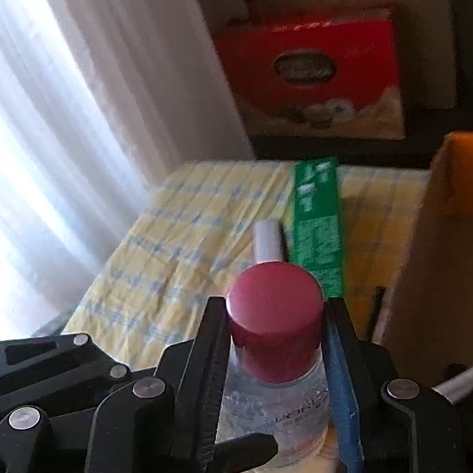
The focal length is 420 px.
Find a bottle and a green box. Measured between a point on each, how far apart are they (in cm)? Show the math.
Bottle: pixel (275, 388), depth ≈ 11.6 cm
Green box: pixel (316, 203), depth ≈ 35.1 cm
Offset across the image ≈ 6.4 cm
Depth offset = 35.1 − 11.6 = 23.5 cm
Distance = √(offset across the image² + depth offset²) = √(6.4² + 23.5²) = 24.4 cm
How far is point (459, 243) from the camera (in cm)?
34.1
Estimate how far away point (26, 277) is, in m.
0.570
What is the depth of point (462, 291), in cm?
30.8
